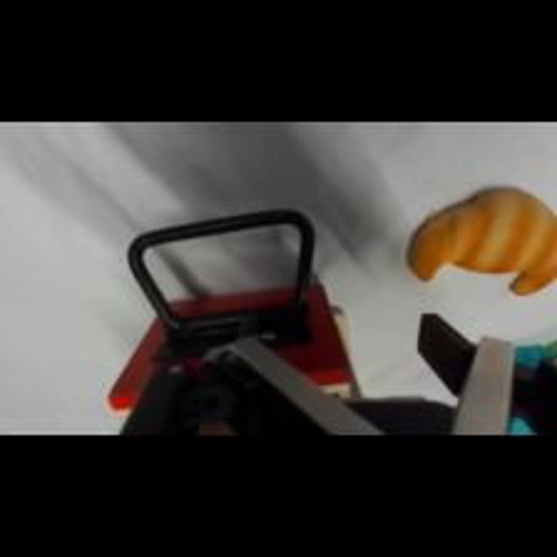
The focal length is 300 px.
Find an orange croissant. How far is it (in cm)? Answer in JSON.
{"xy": [501, 230], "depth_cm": 19.2}
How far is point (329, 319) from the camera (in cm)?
17.9
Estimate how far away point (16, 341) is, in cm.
24.3
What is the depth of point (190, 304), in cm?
22.5
